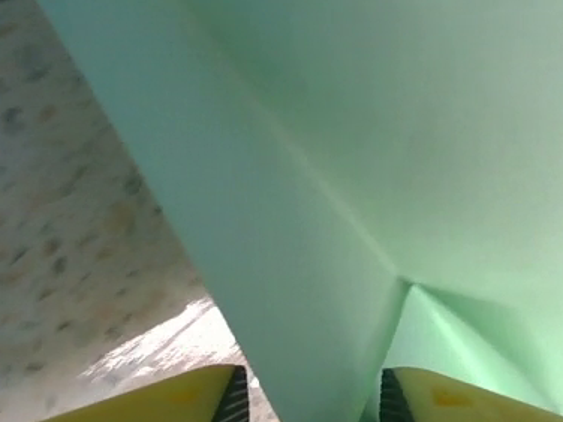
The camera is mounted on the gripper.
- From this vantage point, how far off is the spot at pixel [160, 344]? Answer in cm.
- 11.1cm
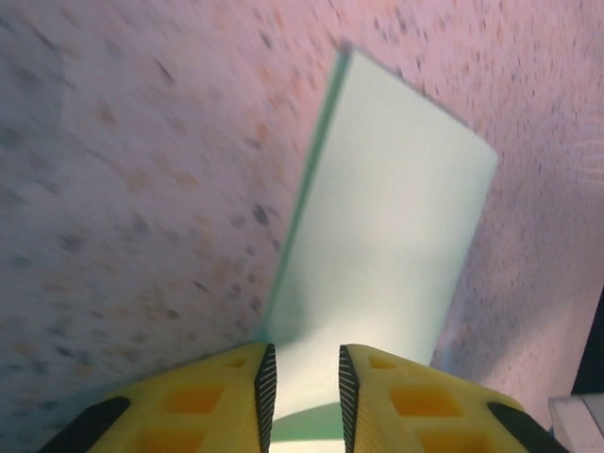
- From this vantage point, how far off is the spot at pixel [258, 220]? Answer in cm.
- 8.3cm
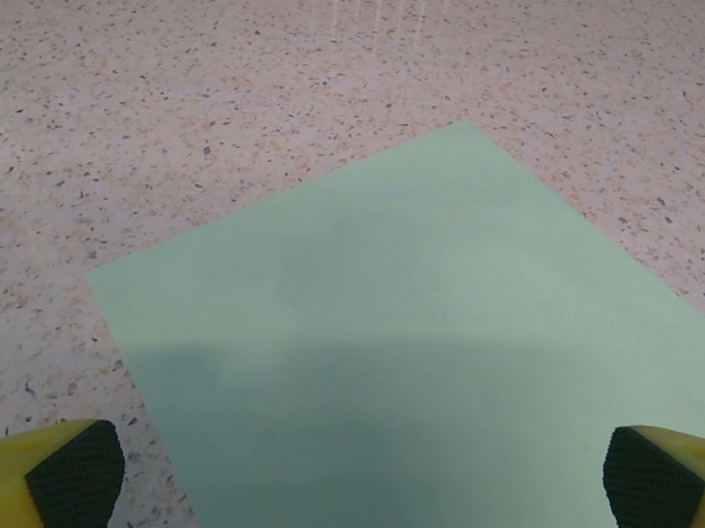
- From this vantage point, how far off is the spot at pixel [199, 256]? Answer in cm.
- 19.8cm
